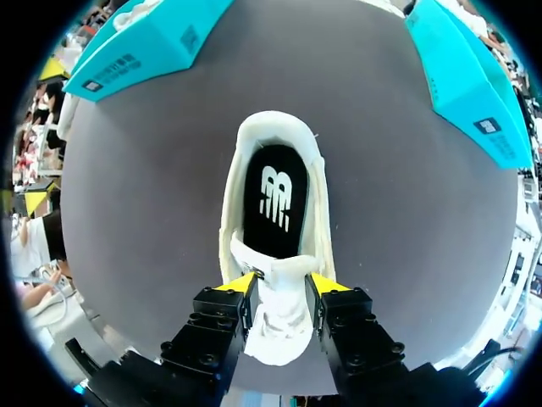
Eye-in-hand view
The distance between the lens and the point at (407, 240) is 208 mm.
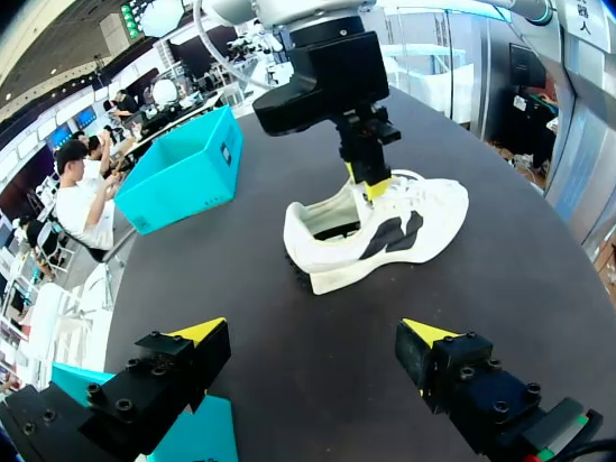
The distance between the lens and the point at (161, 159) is 696 mm.
